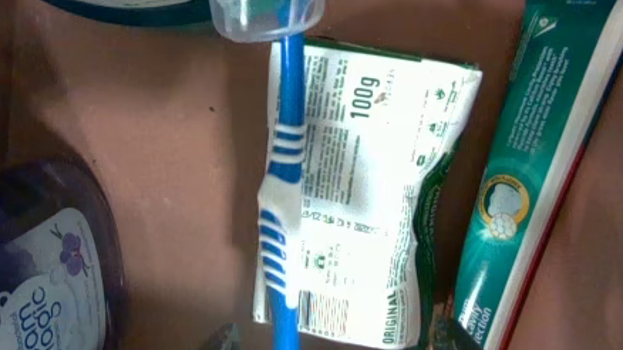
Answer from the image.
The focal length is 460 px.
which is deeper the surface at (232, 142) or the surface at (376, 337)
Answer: The surface at (232, 142)
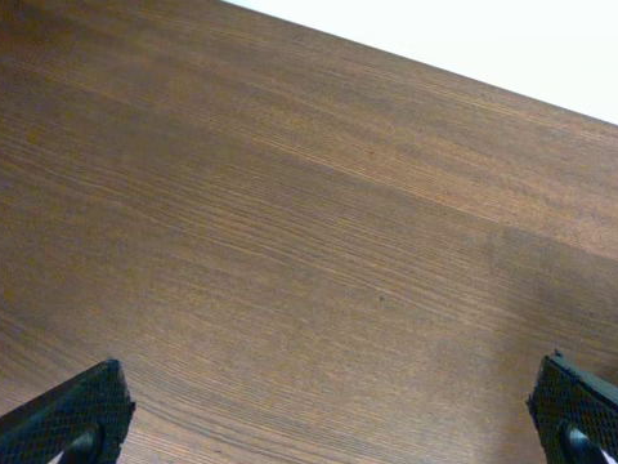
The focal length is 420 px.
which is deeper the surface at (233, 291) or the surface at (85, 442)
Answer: The surface at (233, 291)
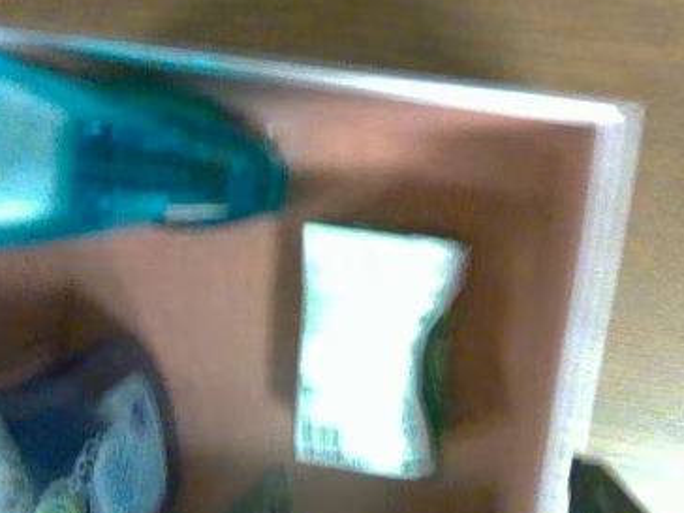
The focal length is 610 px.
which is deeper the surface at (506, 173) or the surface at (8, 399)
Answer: The surface at (506, 173)
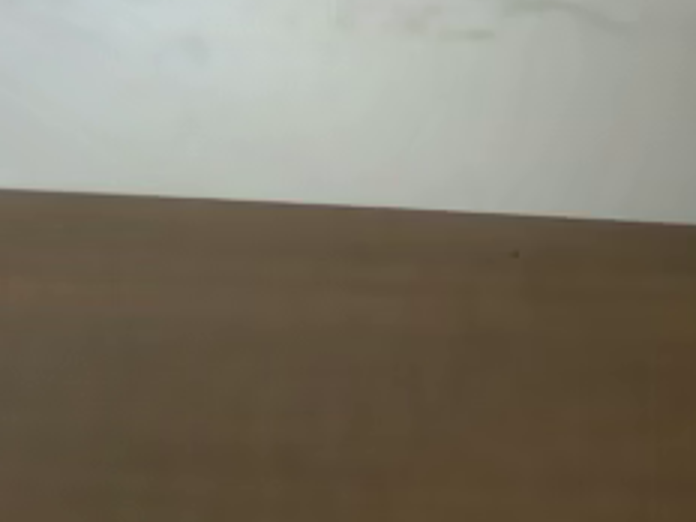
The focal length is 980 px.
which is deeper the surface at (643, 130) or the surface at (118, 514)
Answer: The surface at (643, 130)
